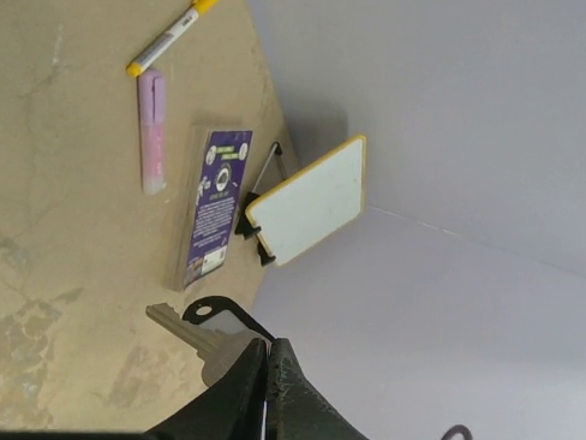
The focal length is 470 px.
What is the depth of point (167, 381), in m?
0.69
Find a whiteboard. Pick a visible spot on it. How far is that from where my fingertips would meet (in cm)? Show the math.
Where the fingertips would meet: pixel (269, 348), depth ≈ 14.8 cm
Whiteboard: pixel (309, 206), depth ≈ 77.9 cm
Ahead = object depth − fingertip depth = 77.9 − 14.8 = 63.1 cm
Right of the fingertips ≈ 3.1 cm
Down from the fingertips ≈ -13.1 cm
Total distance = √(ahead² + right² + down²) = √(63.1² + 3.1² + (-13.1)²) = 64.5 cm
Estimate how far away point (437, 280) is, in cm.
95.1
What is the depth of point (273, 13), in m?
0.54
